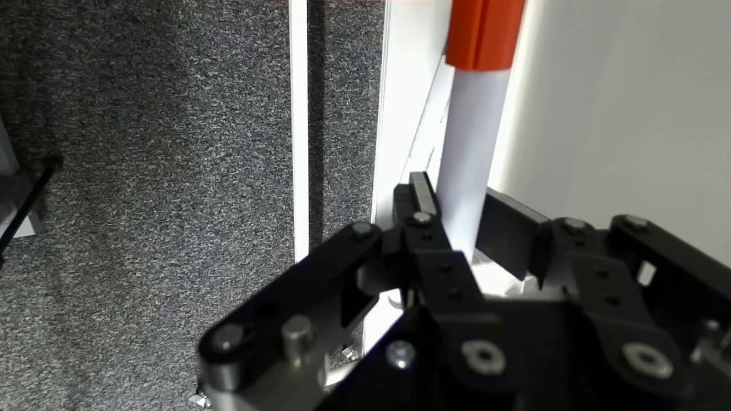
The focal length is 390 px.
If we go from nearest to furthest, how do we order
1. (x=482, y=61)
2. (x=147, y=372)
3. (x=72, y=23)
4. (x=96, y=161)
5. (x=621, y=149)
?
(x=482, y=61)
(x=621, y=149)
(x=72, y=23)
(x=96, y=161)
(x=147, y=372)

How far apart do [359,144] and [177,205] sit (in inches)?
18.22

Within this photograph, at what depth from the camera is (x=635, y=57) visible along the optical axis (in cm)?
43.8

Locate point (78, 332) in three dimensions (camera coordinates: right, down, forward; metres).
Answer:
(-0.638, 0.290, 0.888)

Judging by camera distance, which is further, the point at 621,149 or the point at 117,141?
the point at 117,141

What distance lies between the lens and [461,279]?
0.307 ft

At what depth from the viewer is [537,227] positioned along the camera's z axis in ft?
0.437

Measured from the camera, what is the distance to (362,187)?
107.7 cm

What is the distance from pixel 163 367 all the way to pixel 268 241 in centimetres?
42.4

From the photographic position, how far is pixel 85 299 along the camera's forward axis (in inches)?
34.17

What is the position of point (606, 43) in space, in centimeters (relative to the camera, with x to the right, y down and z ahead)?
(28.4, -18.5, 44.9)

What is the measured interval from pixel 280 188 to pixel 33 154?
48.3 cm

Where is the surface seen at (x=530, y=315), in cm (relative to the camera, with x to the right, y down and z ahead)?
(4.0, 2.6, 9.1)

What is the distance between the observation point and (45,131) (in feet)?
2.392

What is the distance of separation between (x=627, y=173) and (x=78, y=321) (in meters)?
1.081

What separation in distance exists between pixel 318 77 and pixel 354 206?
0.358 metres

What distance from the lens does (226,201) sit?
0.926 meters

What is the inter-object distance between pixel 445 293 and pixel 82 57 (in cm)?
86.4

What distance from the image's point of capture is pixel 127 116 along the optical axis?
2.547 ft

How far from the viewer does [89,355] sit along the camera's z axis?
919mm

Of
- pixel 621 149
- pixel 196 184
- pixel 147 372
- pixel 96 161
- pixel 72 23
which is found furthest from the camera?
pixel 147 372

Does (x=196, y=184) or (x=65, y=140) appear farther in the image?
(x=196, y=184)

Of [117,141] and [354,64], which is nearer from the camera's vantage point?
[117,141]
